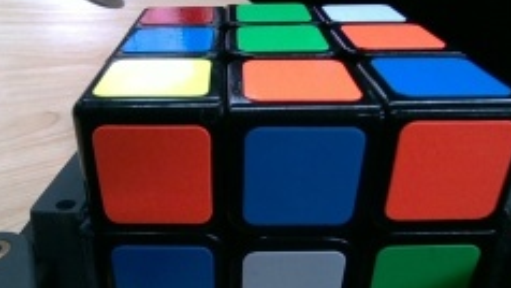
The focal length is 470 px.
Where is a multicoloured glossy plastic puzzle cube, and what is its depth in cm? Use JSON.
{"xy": [301, 140], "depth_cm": 6.4}
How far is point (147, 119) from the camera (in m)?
0.064
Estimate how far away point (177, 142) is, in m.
0.065
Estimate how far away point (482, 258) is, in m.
0.074
